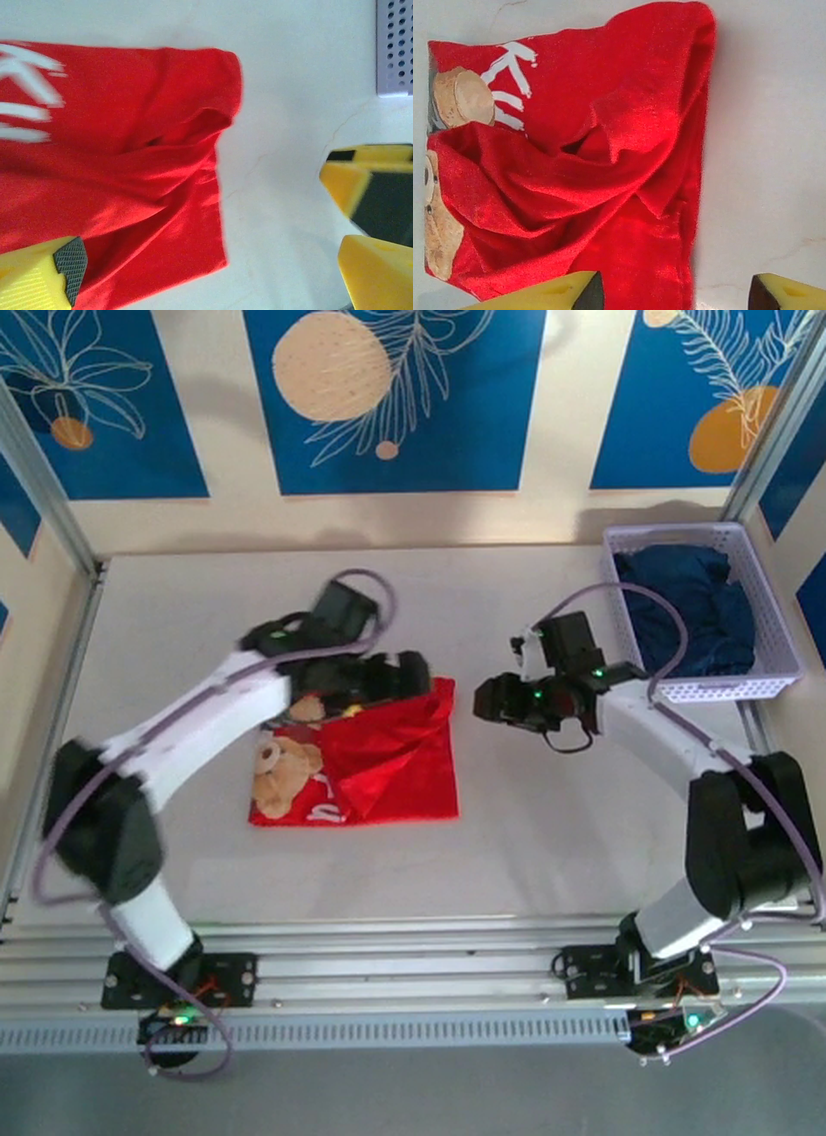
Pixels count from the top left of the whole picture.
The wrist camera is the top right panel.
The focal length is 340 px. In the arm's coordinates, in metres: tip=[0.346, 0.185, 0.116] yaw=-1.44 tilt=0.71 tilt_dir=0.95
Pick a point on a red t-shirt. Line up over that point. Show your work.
Red t-shirt: pixel (585, 176)
Where the gripper would land: (778, 229)
Error right in the image ≈ -0.100 m
Error up in the image ≈ 0.027 m
Image right, in the arm's axes = (cos(yaw), sin(yaw)) = (cos(-1.44), sin(-1.44)) = (0.130, -0.991)
Image up, in the arm's axes = (-sin(yaw), cos(yaw)) = (0.991, 0.130)
Move = error right × image right + error up × image up = -0.100 × (0.130, -0.991) + 0.027 × (0.991, 0.130) = (0.014, 0.103) m
New position = tip + move = (0.346, 0.185) + (0.014, 0.103) = (0.360, 0.288) m
Length of the move = √(0.014² + 0.103²) = 0.104 m
Lined up before the move (within 0.02 m)? 0.104 ≥ 0.02, so no
